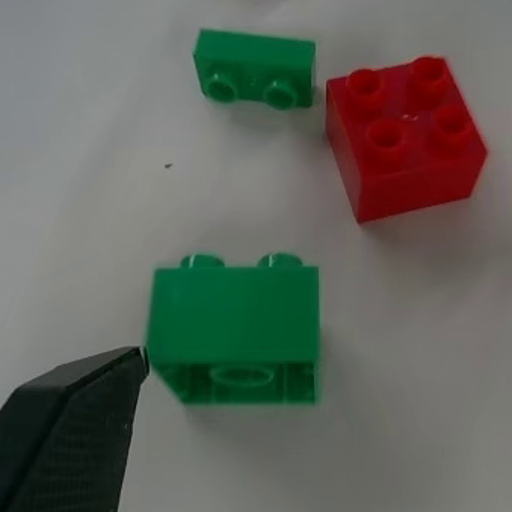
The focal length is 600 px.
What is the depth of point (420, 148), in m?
0.147
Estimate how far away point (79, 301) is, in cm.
15.6
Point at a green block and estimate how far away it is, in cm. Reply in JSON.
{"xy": [234, 331], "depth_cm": 11.5}
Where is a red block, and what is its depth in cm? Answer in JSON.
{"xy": [410, 148], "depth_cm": 14.6}
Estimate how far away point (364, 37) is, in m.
0.189
